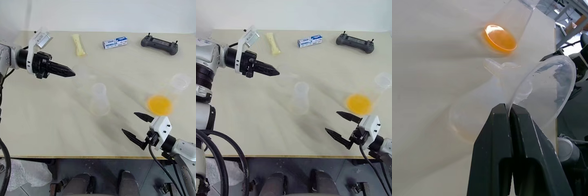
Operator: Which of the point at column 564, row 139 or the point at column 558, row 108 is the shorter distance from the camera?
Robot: The point at column 558, row 108
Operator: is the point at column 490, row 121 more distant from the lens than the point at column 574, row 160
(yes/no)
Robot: No
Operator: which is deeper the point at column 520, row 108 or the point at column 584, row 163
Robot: The point at column 584, row 163
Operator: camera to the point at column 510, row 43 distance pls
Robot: Around 41.8 cm
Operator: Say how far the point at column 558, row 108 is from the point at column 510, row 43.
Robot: Around 30.6 cm
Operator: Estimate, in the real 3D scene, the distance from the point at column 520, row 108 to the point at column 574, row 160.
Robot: Around 46.4 cm
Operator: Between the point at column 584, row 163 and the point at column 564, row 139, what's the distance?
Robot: Around 8.0 cm
